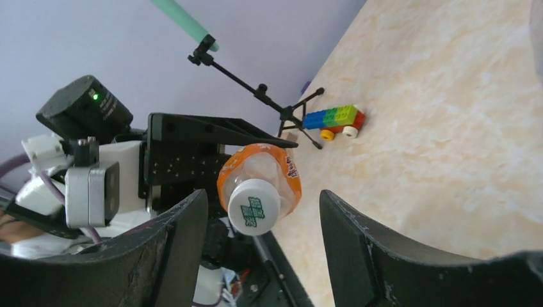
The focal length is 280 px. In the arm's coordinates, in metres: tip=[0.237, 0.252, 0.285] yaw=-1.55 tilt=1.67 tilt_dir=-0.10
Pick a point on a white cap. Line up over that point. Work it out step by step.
White cap: at (255, 206)
Going straight down, the gripper lands at: (269, 196)
Offset right in the picture: about -0.010 m
Offset up in the picture: about -0.002 m
Picture right, in the arm's axes = (cos(yaw), sin(yaw)) = (cos(-1.55), sin(-1.55)) = (0.021, -1.000)
Picture up, in the arm's axes = (-sin(yaw), cos(yaw)) = (1.000, 0.021)
Move = offset right * picture right + offset up * picture up = -0.010 * (0.021, -1.000) + (-0.002) * (1.000, 0.021) = (-0.002, 0.010) m
Goal = tip + move = (0.237, 0.252) + (-0.002, 0.010) = (0.235, 0.262) m
Length of the move = sqrt((-0.002)^2 + 0.010^2) = 0.010 m
Lined up before moving (within 0.02 m)? 0.010 < 0.02, so yes
